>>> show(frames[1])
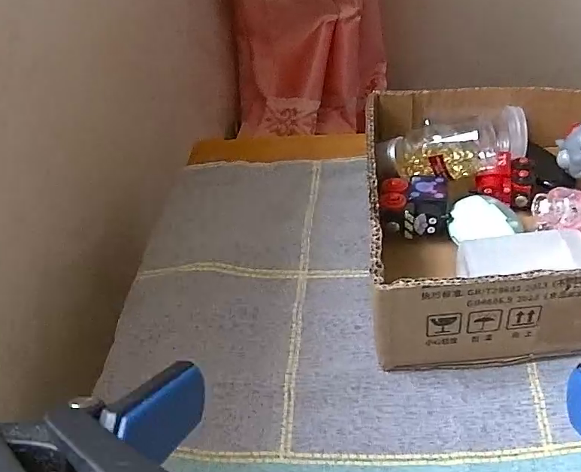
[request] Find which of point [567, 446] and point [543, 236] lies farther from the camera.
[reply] Point [543, 236].
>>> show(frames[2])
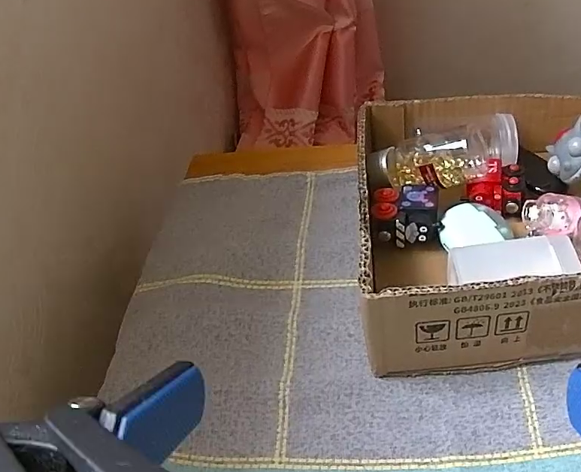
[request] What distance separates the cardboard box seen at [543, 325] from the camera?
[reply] Roughly 31.2 cm.
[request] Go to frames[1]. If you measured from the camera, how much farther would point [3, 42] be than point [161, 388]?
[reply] Roughly 22.5 cm.
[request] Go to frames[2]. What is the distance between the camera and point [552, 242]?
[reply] Roughly 34.1 cm.
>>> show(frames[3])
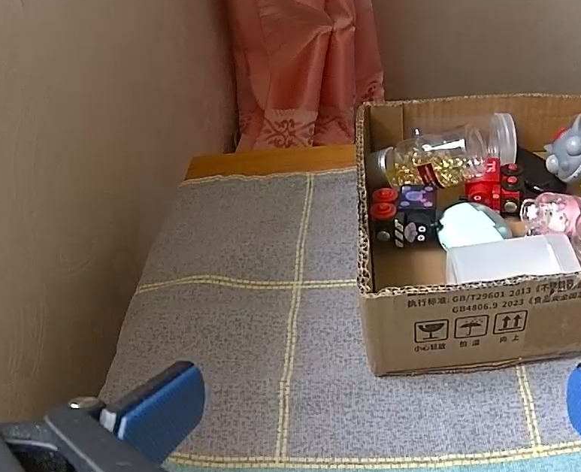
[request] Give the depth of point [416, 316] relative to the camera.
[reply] Roughly 31.3 cm.
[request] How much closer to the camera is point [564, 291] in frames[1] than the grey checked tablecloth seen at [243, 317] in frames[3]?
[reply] 12.1 cm.
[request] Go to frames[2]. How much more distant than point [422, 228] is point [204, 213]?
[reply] Roughly 11.6 cm.
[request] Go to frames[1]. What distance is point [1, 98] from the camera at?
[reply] Roughly 35.4 cm.
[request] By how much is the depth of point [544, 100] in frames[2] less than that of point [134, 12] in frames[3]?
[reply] 9.9 cm.
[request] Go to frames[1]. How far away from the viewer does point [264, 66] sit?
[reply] Roughly 89.3 cm.
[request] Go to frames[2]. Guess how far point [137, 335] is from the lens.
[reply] Roughly 40.5 cm.
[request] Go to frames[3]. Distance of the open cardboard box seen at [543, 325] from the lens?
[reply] Roughly 31.4 cm.
